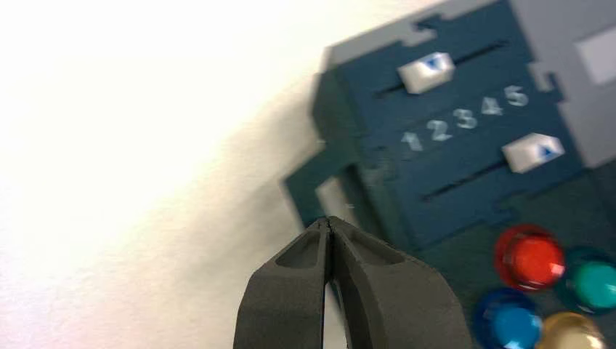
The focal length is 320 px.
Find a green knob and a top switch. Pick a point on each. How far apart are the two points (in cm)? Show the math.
Green knob: at (596, 275), depth ≈ 14.7 cm
Top switch: at (426, 73), depth ≈ 14.7 cm
Difference in the image plane ≈ 12.5 cm
Depth difference = 14.7 - 14.7 = 0.0 cm
Straight-line distance = √(difference in the image plane² + depth difference²) = √(12.5² + 0.0²) = 12.5 cm
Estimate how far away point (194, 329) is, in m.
0.226
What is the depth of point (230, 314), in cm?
22.9
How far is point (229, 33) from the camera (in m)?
0.240
